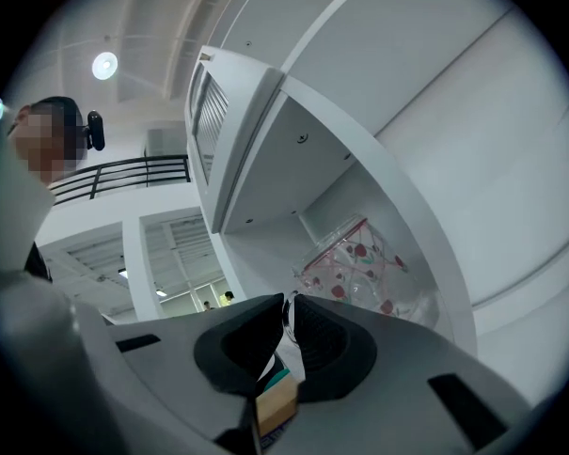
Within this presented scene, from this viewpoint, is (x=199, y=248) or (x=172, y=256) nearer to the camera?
(x=172, y=256)

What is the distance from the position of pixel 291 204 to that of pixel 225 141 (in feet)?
0.617

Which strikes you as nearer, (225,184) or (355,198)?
(225,184)

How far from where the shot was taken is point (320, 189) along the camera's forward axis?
0.313m

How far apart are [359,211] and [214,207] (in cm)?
29.6

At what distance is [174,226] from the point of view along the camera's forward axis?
1.950 metres

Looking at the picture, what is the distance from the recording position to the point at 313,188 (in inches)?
11.52

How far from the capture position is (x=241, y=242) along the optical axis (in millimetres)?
285

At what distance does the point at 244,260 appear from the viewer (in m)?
0.268

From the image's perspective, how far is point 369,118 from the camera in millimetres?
193

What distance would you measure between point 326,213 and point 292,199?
11.7cm

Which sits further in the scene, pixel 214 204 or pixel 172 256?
pixel 172 256

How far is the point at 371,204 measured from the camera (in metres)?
0.274

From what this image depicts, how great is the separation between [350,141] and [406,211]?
51 mm

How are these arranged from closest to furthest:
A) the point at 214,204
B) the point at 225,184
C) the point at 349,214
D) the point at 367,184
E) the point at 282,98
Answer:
the point at 282,98 → the point at 225,184 → the point at 214,204 → the point at 367,184 → the point at 349,214

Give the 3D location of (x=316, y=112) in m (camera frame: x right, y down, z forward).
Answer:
(0.022, -0.081, 0.082)

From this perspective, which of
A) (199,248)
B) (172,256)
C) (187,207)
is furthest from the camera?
(199,248)

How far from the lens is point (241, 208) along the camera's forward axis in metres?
0.227

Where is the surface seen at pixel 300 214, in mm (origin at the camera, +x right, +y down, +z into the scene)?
(46, -37, 409)

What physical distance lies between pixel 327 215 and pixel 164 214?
6.456ft

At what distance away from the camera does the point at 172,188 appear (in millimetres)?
1631

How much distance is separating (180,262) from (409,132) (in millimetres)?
3971

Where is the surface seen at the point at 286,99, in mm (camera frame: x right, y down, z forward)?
(0, -110, 98)
